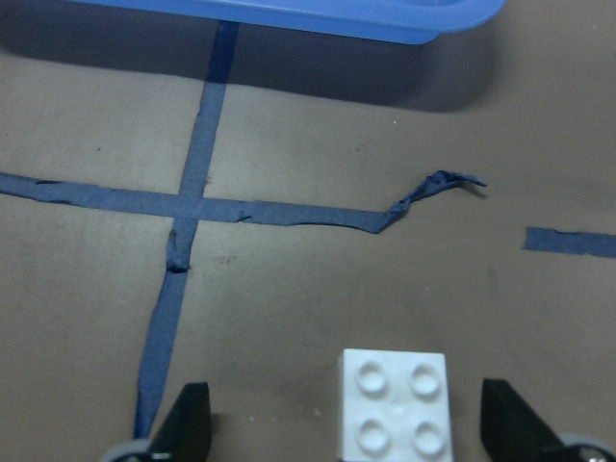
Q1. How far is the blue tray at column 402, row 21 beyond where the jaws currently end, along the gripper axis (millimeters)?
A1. About 34 mm

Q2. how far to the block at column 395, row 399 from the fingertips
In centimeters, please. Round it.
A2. About 3 cm

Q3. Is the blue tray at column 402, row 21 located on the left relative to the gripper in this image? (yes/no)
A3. No

